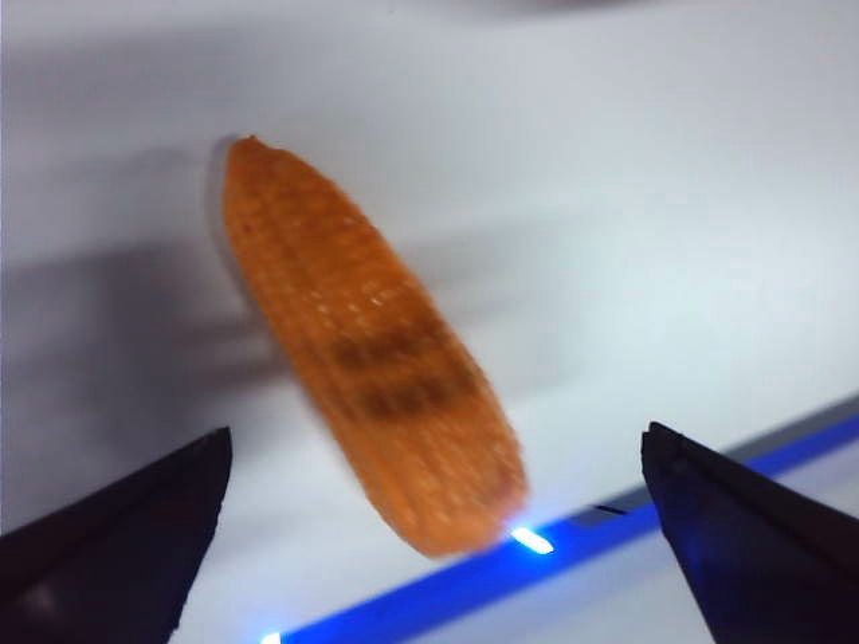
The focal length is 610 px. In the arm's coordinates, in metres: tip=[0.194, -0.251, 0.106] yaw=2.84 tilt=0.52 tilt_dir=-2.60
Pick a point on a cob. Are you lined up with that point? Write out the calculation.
Cob: at (369, 383)
Going straight down, the gripper lands at: (402, 428)
Offset right in the picture ≈ -0.008 m
Offset up in the picture ≈ 0.012 m
Picture right, in the arm's axes = (cos(yaw), sin(yaw)) = (cos(2.84), sin(2.84)) = (-0.955, 0.297)
Picture up, in the arm's axes = (-sin(yaw), cos(yaw)) = (-0.297, -0.955)
Move = offset right × picture right + offset up × picture up = -0.008 × (-0.955, 0.297) + 0.012 × (-0.297, -0.955) = (0.004, -0.014) m
Target = tip + move = (0.194, -0.251) + (0.004, -0.014) = (0.198, -0.265) m
Length of the move = √(0.004² + (-0.014)²) = 0.015 m
Lined up (within 0.02 m)? 0.015 < 0.02, so yes
